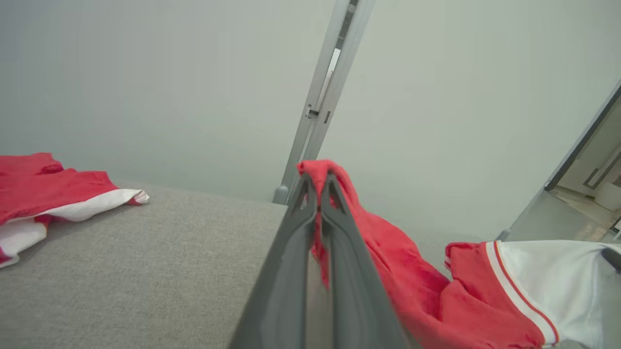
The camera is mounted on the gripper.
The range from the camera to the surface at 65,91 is 52.7 centimetres.
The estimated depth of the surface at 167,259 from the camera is 25.2 centimetres.
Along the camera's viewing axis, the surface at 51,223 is 24.5 centimetres out.
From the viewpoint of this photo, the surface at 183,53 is 53.3 centimetres away.
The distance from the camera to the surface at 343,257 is 6.8 centimetres.
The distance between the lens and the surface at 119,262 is 23.2 centimetres.
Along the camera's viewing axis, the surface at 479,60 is 63.3 centimetres out.
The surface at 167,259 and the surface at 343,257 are 25.8 centimetres apart.
